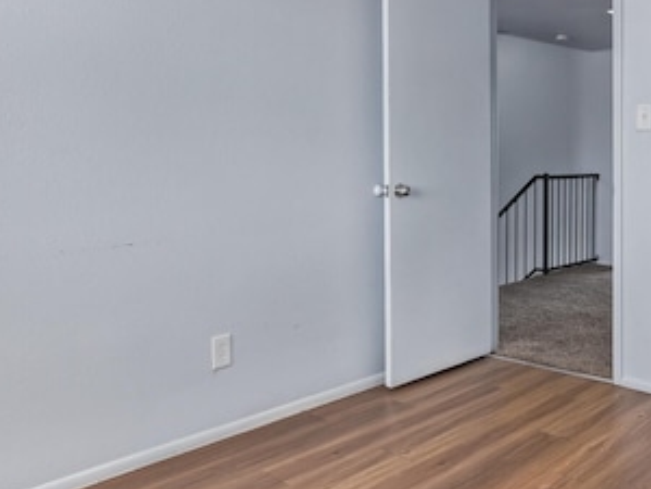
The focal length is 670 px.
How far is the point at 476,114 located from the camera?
3392mm

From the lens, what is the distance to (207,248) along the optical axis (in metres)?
2.63

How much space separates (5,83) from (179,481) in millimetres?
1388

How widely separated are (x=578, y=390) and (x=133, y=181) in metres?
2.11

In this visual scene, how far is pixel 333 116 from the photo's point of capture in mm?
2968

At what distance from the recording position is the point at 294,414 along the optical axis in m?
2.96

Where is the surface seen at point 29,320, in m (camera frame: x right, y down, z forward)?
(-0.89, 0.22, 2.28)

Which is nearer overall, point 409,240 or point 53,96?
point 53,96

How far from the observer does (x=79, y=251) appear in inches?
92.3

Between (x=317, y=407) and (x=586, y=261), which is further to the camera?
(x=586, y=261)

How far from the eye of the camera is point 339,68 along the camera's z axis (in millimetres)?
2964

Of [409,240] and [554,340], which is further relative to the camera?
[554,340]

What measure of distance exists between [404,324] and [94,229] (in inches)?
57.7

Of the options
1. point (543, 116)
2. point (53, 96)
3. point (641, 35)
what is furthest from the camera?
point (543, 116)

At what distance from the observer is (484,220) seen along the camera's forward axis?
3.55 meters

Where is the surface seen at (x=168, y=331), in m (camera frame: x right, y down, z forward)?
(-0.54, 0.29, 2.57)

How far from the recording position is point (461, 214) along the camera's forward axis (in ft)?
11.1

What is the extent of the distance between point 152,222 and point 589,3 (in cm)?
374

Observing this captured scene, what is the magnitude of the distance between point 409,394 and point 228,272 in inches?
41.1

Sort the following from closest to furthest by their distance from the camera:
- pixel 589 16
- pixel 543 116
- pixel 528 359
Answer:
pixel 528 359, pixel 589 16, pixel 543 116

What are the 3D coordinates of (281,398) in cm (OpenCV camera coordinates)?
(-16, 62, 294)

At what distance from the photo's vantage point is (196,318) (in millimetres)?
2641

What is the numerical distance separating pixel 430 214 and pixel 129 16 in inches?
63.6
